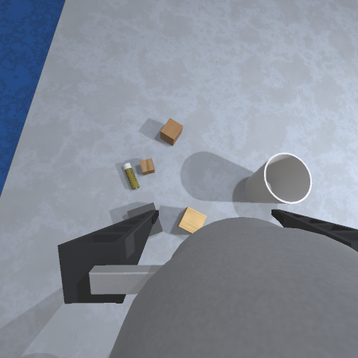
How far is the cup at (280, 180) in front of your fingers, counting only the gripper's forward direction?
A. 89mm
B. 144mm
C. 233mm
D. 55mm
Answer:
C
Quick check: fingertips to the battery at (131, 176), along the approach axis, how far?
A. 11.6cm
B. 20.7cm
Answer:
B
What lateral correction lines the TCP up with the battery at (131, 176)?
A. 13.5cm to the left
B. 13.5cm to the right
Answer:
A
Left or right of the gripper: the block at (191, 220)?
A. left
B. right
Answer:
A
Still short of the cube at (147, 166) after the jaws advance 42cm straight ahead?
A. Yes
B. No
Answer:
B
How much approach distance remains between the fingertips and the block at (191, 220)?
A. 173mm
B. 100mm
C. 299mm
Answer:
A
